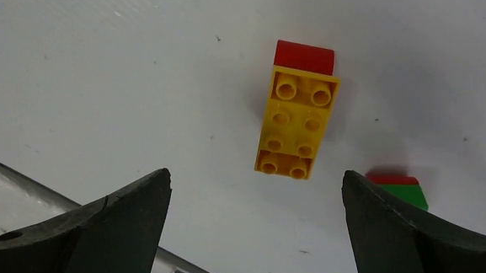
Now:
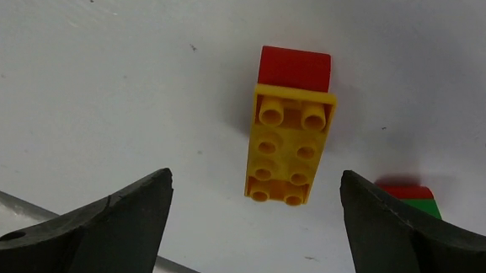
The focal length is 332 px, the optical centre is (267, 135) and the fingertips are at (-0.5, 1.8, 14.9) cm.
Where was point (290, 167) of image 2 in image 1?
[297, 139]
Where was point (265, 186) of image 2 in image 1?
[275, 158]
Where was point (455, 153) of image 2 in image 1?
[437, 146]
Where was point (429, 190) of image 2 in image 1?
[416, 180]
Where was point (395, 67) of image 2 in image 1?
[386, 64]
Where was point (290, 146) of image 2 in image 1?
[298, 120]
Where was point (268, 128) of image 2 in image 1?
[282, 103]
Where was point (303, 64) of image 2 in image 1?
[311, 55]
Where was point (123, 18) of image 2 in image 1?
[161, 10]
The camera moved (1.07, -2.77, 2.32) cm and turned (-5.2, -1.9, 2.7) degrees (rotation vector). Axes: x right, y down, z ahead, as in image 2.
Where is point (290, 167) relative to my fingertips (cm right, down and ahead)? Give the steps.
Match in image 1: (297, 139)
Lens distortion: small
Corrected for the turn = (297, 139) rotated by (5.2, 1.9, -2.7) degrees = (308, 107)
Disparity in y = 107 − 167 = -60 px
Pixels from centre = 107 − 135 = -28 px
Depth = (focal length × move down − pixels from centre × move ahead) / disparity = (332 × (-2.77) − (-28) × 2.32) / (-60) = (-919.64 − (-64.96)) / (-60) = -854.68 / (-60) = 14.2 cm
Right of the camera = (x − centre x) × depth / focal length = (290 − 267) × 14.2 / 332 = 1.0 cm
Down from the camera = (y − centre y) × depth / focal length = (167 − 135) × 14.2 / 332 = 1.4 cm
Offset = (right, down, depth) − fingertips = (1.0, 1.4, 14.2) − (-0.5, 1.8, 14.9) = (1.5, -0.4, -0.7) cm
Between the fingers? yes
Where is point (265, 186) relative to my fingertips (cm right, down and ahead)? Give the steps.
Match in image 1: (275, 158)
Lens distortion: small
Corrected for the turn = (275, 158) rotated by (5.2, 1.9, -2.7) degrees = (286, 127)
Disparity in y = 127 − 186 = -59 px
Pixels from centre = 127 − 135 = -8 px
Depth = (focal length × move down − pixels from centre × move ahead) / disparity = (332 × (-2.77) − (-8) × 2.32) / (-59) = (-919.64 − (-18.56)) / (-59) = -901.08 / (-59) = 15.3 cm
Right of the camera = (x − centre x) × depth / focal length = (265 − 267) × 15.3 / 332 = -0.1 cm
Down from the camera = (y − centre y) × depth / focal length = (186 − 135) × 15.3 / 332 = 2.4 cm
Offset = (right, down, depth) − fingertips = (-0.1, 2.4, 15.3) − (-0.5, 1.8, 14.9) = (0.4, 0.6, 0.4) cm
Between the fingers? yes
